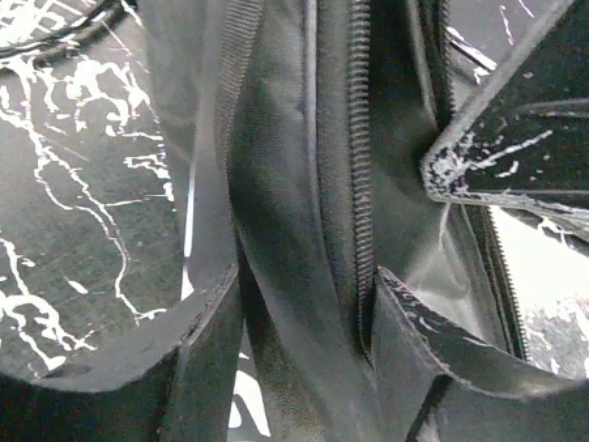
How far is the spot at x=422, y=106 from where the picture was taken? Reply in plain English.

I'd say 13.1cm.

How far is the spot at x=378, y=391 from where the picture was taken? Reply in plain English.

I'd say 13.0cm.

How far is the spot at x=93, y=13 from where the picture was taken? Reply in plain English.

I'd say 28.9cm.

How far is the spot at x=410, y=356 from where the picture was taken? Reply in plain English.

I'd say 9.1cm.

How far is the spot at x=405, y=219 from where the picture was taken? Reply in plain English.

I'd say 14.8cm.

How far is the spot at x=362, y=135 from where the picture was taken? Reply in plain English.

I'd say 11.5cm.

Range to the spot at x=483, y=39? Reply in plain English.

Its depth is about 31.7cm.

